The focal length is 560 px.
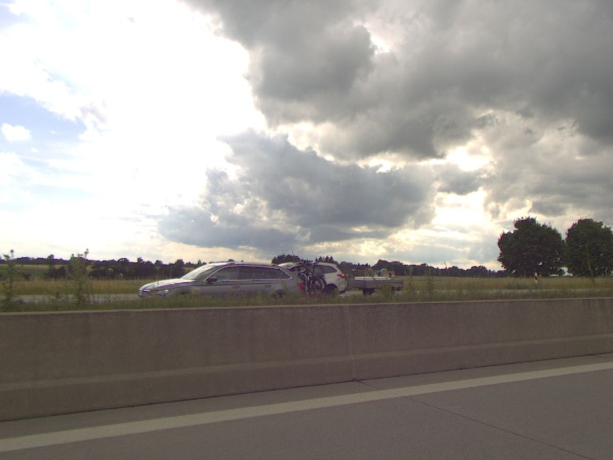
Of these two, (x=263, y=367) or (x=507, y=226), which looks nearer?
(x=263, y=367)

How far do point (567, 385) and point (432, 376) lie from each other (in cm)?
155

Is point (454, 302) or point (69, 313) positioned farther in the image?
point (454, 302)

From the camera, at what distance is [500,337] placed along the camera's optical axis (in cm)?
854

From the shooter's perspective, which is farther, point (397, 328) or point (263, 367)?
point (397, 328)

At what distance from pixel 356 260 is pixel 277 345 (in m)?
16.8

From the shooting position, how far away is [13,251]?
550 cm

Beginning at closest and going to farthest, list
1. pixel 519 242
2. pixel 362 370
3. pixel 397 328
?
pixel 362 370 < pixel 397 328 < pixel 519 242

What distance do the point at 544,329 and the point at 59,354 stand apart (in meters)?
7.33

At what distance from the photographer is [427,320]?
7.76 meters

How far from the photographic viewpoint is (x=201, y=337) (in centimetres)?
597

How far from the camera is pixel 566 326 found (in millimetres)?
9445

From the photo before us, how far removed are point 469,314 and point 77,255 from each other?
5.44 meters

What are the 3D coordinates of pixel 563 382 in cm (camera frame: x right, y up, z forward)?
(311, -178, 682)

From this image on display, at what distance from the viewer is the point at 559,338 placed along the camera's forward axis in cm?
925

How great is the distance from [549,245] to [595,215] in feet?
40.7

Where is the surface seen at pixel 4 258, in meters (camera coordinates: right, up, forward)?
(-3.02, -0.27, 5.47)

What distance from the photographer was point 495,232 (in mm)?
61462

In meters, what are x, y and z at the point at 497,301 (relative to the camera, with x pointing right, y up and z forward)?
(2.91, -1.05, 8.61)

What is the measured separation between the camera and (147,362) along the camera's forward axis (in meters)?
5.56

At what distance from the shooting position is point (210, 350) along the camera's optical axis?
236 inches

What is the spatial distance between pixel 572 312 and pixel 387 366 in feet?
14.0

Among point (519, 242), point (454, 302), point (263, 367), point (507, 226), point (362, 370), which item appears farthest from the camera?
point (507, 226)
